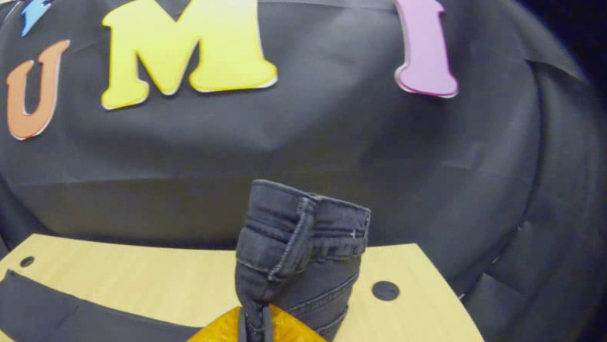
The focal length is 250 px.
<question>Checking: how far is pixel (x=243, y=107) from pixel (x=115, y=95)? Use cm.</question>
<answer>about 28.6 centimeters</answer>
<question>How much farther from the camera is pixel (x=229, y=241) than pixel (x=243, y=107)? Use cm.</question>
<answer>about 9.3 centimeters</answer>
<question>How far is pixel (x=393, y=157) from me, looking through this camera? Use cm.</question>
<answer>about 53.9 centimeters</answer>
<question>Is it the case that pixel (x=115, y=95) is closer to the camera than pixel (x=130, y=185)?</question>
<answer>yep</answer>
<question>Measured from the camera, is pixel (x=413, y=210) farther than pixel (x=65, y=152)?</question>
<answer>yep</answer>
